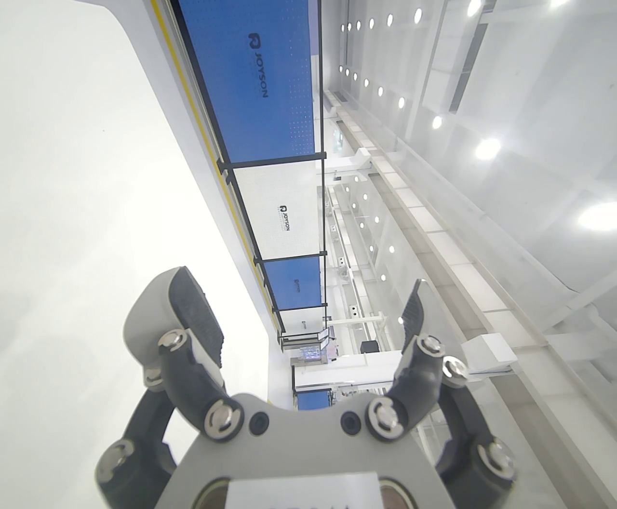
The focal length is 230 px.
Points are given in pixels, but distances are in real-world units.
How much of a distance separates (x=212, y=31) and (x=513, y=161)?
10.516 ft

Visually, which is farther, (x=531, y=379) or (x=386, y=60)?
(x=386, y=60)

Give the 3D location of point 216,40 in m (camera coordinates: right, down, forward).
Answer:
(-0.646, -1.677, 1.569)

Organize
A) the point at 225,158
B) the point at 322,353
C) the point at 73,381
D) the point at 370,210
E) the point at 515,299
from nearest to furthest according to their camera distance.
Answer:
1. the point at 73,381
2. the point at 225,158
3. the point at 515,299
4. the point at 322,353
5. the point at 370,210

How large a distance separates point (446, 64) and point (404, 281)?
3614 millimetres

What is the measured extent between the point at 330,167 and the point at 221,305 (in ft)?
18.30

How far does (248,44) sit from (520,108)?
8.967 feet

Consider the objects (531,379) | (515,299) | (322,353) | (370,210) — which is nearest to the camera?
(531,379)

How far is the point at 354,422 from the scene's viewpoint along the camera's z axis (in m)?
0.06

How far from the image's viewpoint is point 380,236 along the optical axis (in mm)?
5406

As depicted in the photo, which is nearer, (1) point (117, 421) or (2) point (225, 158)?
(1) point (117, 421)

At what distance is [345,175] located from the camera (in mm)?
5603

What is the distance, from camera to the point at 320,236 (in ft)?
9.55

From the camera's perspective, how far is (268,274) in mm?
3318

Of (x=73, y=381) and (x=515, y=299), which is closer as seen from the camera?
(x=73, y=381)

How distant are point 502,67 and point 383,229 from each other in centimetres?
331.0

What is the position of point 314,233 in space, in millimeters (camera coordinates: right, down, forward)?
(145, -453, 2852)

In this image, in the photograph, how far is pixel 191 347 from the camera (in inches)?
3.06

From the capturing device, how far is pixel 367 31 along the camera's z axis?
4401mm

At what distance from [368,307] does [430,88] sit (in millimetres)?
4348

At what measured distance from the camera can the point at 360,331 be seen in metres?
5.01

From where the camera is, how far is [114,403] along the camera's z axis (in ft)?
0.73

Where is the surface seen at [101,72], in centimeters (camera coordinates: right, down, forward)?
(-23.5, -22.8, 24.2)
